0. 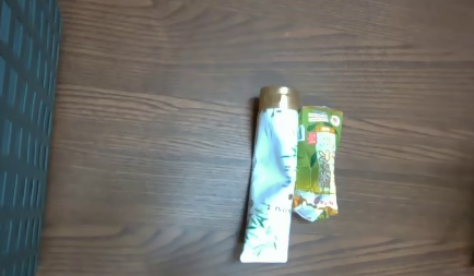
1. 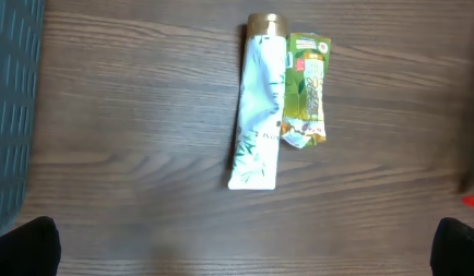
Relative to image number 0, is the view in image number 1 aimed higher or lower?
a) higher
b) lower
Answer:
b)
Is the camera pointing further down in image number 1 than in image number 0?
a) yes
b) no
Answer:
a)
